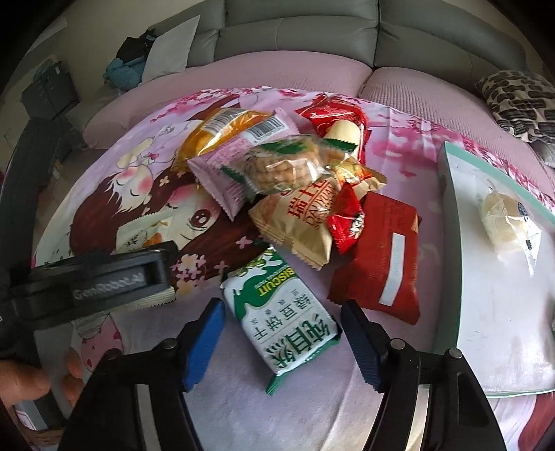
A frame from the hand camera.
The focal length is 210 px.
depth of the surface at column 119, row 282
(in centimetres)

7.9cm

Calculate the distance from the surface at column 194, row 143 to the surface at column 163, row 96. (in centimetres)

60.4cm

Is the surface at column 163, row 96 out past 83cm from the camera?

no

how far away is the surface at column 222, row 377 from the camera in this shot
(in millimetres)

106mm

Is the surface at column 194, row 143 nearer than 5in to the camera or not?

no

